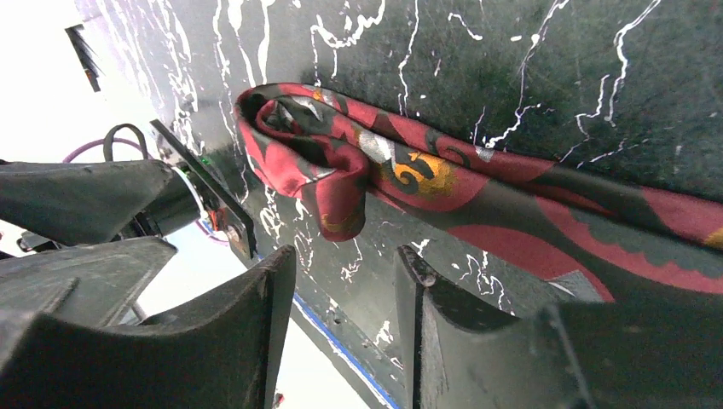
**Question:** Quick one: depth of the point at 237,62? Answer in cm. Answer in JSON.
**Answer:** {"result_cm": 22.4}

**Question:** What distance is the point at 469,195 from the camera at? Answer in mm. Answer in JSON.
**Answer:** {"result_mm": 127}

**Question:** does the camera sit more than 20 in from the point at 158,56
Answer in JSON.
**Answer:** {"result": false}

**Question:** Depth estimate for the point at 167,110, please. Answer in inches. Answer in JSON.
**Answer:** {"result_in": 14.7}

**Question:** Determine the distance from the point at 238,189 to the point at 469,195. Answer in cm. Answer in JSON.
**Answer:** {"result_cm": 25.4}

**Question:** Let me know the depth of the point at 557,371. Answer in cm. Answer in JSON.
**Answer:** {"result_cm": 3.6}

